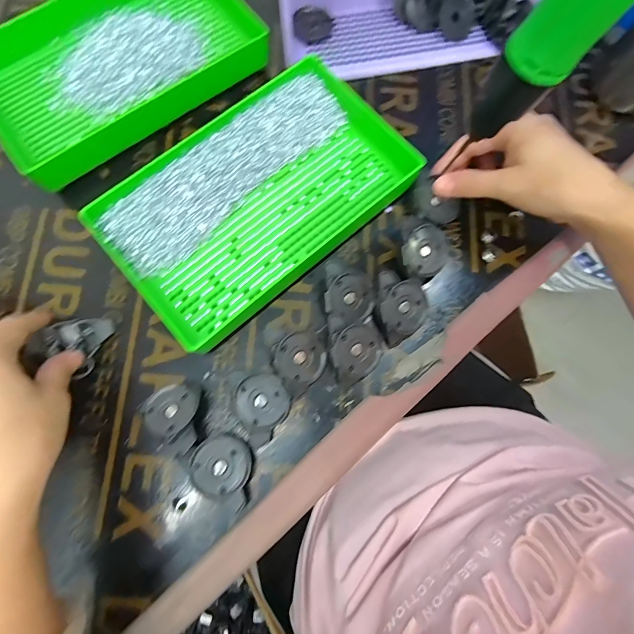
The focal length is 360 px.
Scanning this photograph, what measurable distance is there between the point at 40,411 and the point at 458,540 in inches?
11.44

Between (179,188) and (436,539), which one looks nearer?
(436,539)

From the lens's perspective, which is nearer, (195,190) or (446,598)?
(446,598)

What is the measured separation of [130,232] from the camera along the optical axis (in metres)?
0.299

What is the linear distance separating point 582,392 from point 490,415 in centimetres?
87.9

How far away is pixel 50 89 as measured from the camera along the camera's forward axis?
337mm

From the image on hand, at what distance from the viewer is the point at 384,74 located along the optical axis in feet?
1.209

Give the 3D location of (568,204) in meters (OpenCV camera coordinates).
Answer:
(0.184, -0.082, 0.265)

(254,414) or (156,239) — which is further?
(156,239)

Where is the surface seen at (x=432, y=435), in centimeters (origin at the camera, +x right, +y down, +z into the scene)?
(11.1, 11.4, 35.0)

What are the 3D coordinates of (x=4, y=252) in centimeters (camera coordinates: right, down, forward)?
(-27.1, -5.6, 31.5)

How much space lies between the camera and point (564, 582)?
0.194m

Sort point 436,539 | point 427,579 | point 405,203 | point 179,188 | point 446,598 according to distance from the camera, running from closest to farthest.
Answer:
point 446,598, point 427,579, point 436,539, point 179,188, point 405,203

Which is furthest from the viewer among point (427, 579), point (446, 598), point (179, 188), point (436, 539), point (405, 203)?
point (405, 203)

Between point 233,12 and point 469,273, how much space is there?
0.350 m

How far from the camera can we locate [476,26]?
37.5cm

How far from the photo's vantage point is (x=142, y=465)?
28.0 cm

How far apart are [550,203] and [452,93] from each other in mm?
169

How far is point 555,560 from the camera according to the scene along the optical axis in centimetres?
20.4

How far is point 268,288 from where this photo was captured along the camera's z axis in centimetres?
30.4

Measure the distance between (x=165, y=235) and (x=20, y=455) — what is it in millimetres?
181

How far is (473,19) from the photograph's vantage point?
37.6 cm
